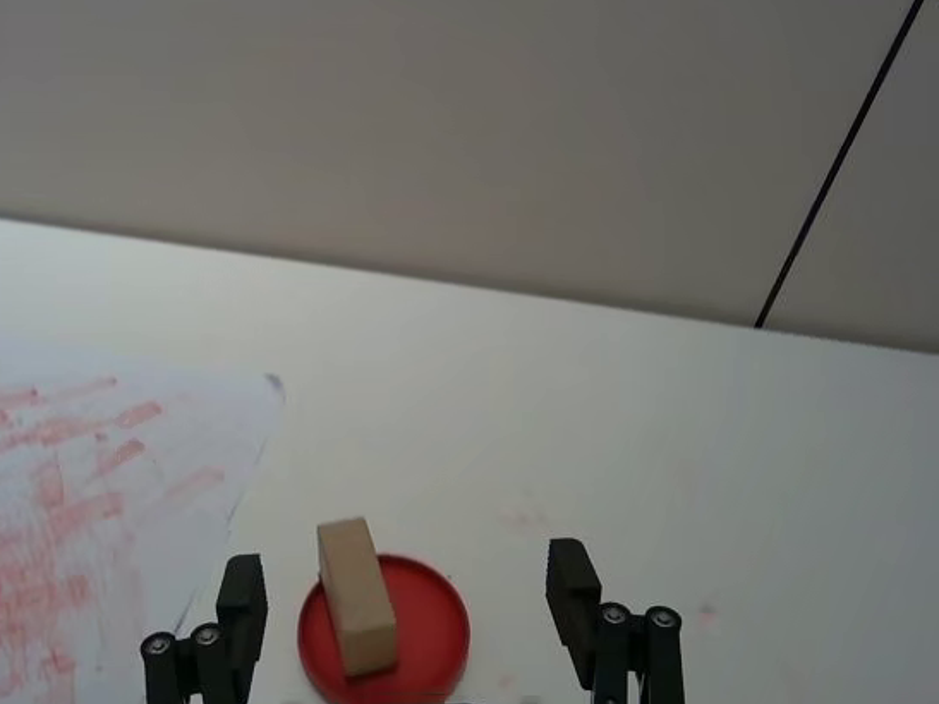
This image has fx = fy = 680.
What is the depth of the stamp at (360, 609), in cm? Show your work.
Actual size ≈ 5.4 cm
Edge pixels: (338, 521), (377, 672)
Apparent size = √((377 − 338)² + (672 − 521)²) = 156 px
Distance from the camera = focal length × actual size ÷ apparent size = 680 × 5.4 ÷ 156 = 23.5 cm
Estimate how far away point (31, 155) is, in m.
0.438
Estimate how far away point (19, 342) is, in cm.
36.4
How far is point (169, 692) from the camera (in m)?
0.136
